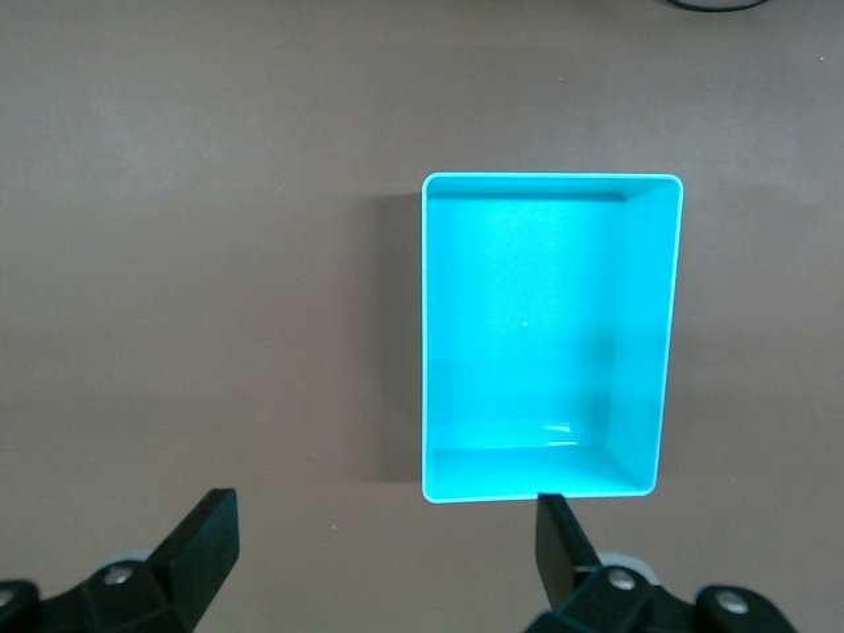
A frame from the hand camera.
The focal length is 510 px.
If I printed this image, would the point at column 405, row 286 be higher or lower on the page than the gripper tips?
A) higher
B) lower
A

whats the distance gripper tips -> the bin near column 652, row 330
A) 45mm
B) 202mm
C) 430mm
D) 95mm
C

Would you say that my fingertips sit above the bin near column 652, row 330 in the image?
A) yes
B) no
B

